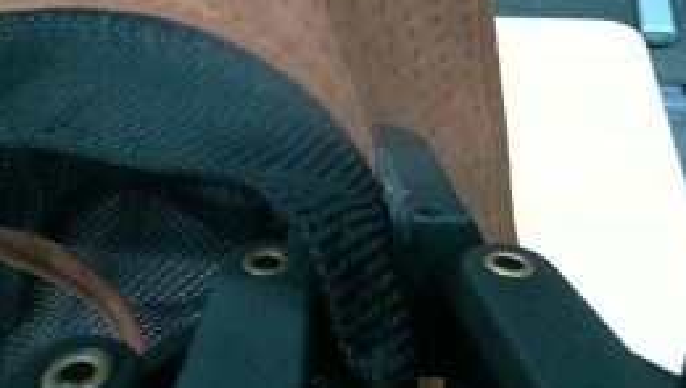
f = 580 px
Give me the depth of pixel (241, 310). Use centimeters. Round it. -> Its depth is about 7 centimeters.
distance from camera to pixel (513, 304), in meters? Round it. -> 0.07 meters from the camera.
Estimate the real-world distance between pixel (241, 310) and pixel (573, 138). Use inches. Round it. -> About 14 inches.
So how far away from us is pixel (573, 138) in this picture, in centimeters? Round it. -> Looks like 37 centimeters.
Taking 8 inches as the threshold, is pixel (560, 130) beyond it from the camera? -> yep
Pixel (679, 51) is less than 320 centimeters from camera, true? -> yep
